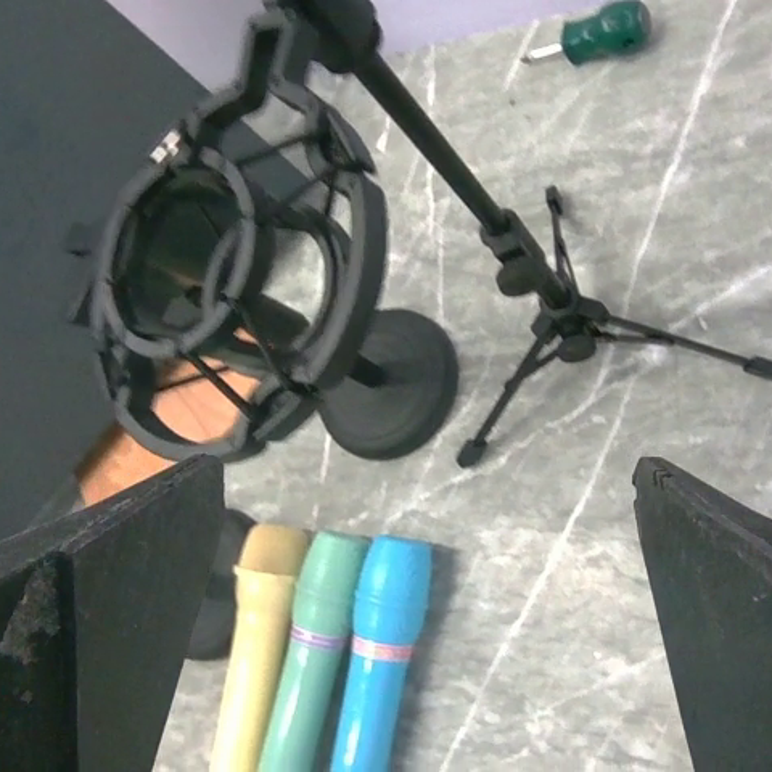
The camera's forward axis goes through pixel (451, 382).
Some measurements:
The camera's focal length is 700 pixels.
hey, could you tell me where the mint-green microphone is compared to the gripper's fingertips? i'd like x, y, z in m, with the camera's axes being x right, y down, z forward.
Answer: (-0.074, 0.117, 0.281)
